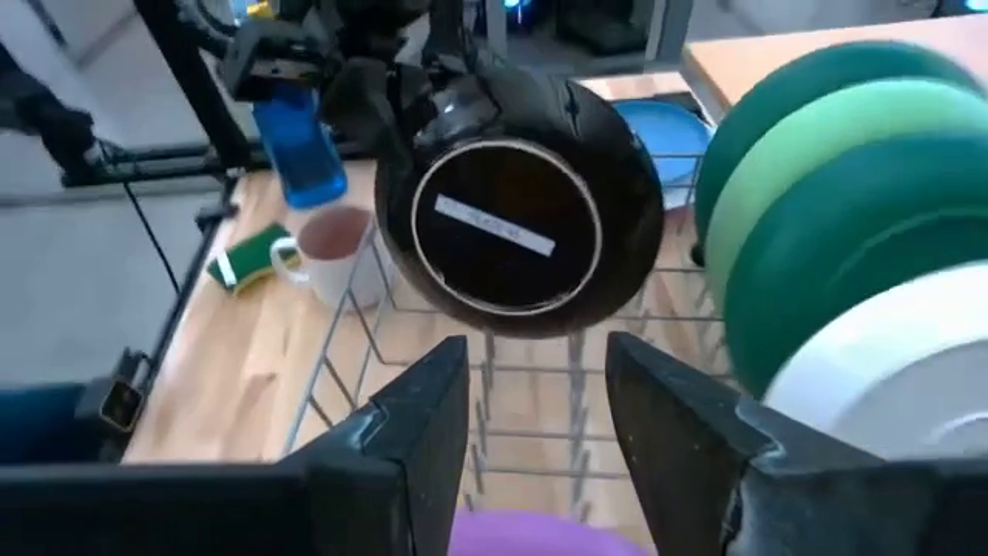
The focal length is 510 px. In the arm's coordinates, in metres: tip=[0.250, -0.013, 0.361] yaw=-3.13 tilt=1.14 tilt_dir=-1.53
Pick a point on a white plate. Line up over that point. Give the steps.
White plate: pixel (880, 383)
Where the gripper would land: below the picture
Offset right in the picture ~ 0.193 m
Offset up in the picture ~ 0.090 m
Picture right, in the arm's axes = (cos(yaw), sin(yaw)) = (cos(-3.13), sin(-3.13)) = (-1.000, -0.012)
Picture up, in the arm's axes = (-sin(yaw), cos(yaw)) = (0.012, -1.000)
Move = offset right * picture right + offset up * picture up = 0.193 * (-1.000, -0.012) + 0.090 * (0.012, -1.000) = (-0.192, -0.092) m
New position = tip + move = (0.250, -0.013) + (-0.192, -0.092) = (0.058, -0.105) m
Length of the move = sqrt((-0.192)**2 + (-0.092)**2) = 0.213 m
Lined up already (within 0.02 m)? 0.213 >= 0.02, so no
